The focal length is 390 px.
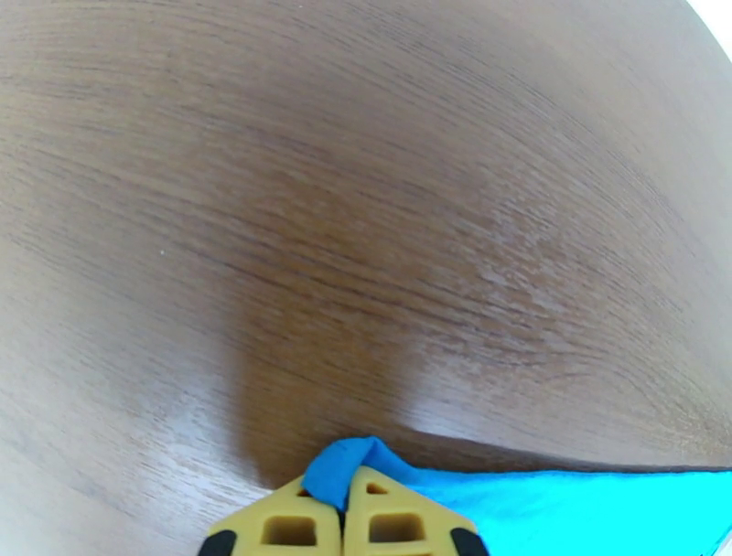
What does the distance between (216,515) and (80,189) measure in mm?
93

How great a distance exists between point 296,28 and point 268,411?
0.281 feet

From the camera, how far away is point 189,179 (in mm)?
72

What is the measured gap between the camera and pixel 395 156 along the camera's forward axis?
0.07 meters

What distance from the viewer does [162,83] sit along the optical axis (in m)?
0.07

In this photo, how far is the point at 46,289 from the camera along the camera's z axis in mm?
73

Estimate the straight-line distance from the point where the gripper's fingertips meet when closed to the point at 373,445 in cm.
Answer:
1.2

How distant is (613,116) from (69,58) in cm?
14.4

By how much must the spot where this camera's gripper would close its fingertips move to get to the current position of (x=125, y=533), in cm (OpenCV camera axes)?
(-7.9, 3.4, 0.1)

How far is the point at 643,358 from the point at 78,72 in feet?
0.59

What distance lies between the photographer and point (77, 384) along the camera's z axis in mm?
79

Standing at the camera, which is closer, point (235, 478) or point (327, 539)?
point (327, 539)

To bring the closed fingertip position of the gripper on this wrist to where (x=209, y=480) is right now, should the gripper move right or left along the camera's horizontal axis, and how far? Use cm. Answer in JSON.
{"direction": "left", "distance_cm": 4.0}

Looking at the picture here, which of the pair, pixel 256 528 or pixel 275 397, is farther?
pixel 275 397

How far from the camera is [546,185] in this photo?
0.260 feet

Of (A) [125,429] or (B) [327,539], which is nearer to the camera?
(B) [327,539]

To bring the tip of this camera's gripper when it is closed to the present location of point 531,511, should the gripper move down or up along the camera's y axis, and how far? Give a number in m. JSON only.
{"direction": "down", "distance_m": 0.021}

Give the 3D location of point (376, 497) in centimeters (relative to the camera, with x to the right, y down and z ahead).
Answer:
(0.6, 4.5, 7.4)

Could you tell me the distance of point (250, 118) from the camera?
2.78 inches

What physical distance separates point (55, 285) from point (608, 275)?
5.63 inches

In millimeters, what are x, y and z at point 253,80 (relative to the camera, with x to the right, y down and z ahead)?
(-20, -43, 69)

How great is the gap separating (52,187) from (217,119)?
0.150 ft

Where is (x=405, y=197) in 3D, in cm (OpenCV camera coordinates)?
(1.1, -1.9, 7.7)

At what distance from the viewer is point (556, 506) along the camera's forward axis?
0.315 ft

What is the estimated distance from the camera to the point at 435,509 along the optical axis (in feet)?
0.23
